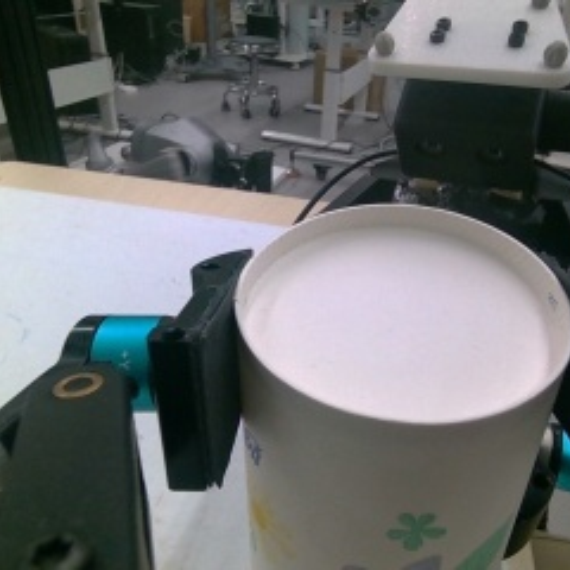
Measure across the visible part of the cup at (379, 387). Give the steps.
True size: about 4.8 cm
Endpoints: (243, 387), (556, 387)
Size in the image = 556 - 243 = 313 px
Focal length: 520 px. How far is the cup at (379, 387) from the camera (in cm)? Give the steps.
Distance from the camera = focal length * true size / size in the image = 520 * 4.8 / 313 = 8.0 cm
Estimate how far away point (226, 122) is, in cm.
294.9
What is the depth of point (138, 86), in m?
3.561
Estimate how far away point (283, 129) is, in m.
2.931
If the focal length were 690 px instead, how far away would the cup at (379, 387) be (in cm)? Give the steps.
Distance from the camera = focal length * true size / size in the image = 690 * 4.8 / 313 = 10.6 cm
